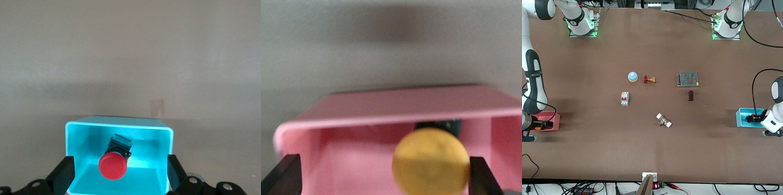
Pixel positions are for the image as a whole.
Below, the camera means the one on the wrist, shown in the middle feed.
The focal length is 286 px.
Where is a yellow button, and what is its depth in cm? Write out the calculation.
Location: (430, 168)
Endpoints: (392, 167), (469, 162)
Size in pixels = sqrt((469 - 392)**2 + (167 - 162)**2) = 77 px
Physical size ~ 3.8 cm
Distance = focal length * physical size / size in pixels = 286 * 3.8 / 77 = 14.1 cm
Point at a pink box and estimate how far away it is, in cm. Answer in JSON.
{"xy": [412, 100], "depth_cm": 18.4}
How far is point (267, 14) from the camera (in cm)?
20.3
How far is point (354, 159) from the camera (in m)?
0.223
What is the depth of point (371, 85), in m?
0.217
